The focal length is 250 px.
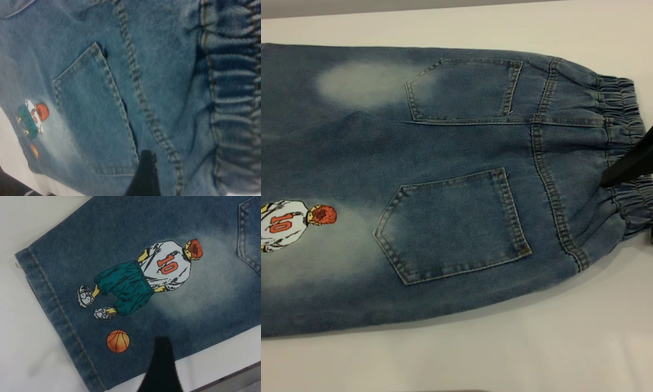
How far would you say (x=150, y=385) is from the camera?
8.4cm

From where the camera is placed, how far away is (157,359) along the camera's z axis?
105 millimetres
